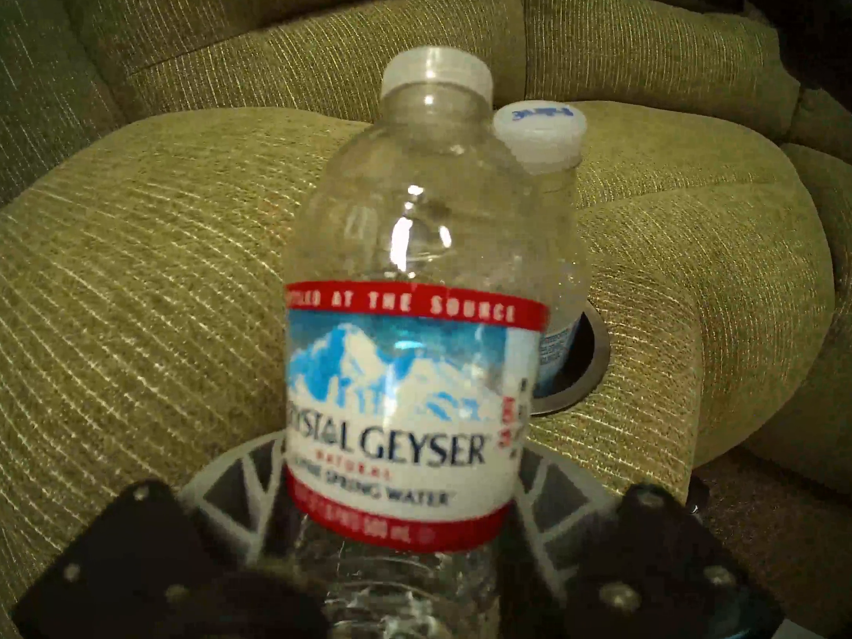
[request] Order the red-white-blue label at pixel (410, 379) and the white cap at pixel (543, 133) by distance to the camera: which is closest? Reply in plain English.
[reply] Of the red-white-blue label at pixel (410, 379) and the white cap at pixel (543, 133), the lower depth value goes to the red-white-blue label.
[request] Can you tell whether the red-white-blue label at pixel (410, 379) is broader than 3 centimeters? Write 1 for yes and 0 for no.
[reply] 1
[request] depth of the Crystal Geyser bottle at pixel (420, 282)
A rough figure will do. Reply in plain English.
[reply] The distance from the camera to the Crystal Geyser bottle at pixel (420, 282) is 8 centimeters.
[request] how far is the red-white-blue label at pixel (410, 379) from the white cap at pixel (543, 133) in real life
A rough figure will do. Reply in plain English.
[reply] From the white cap at pixel (543, 133) to the red-white-blue label at pixel (410, 379) it is 11 centimeters.
